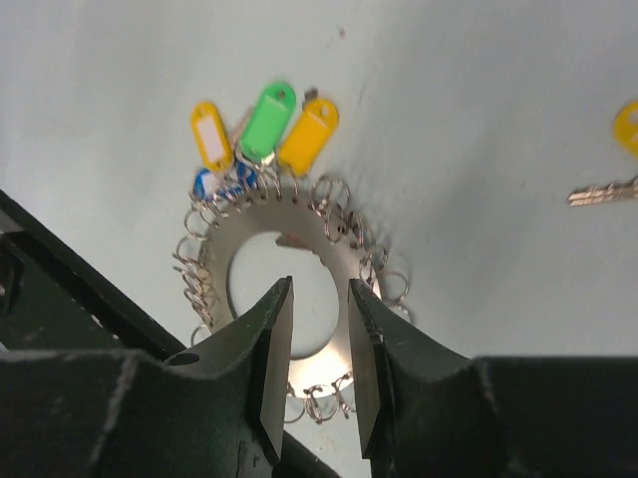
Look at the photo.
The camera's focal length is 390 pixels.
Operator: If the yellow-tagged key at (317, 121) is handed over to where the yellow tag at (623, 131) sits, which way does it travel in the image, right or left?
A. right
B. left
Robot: A. right
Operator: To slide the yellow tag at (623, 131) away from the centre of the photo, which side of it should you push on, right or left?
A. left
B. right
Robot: A. left
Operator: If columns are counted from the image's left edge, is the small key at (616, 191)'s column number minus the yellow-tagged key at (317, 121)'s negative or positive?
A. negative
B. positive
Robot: B. positive
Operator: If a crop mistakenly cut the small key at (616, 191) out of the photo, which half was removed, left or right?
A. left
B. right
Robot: B. right
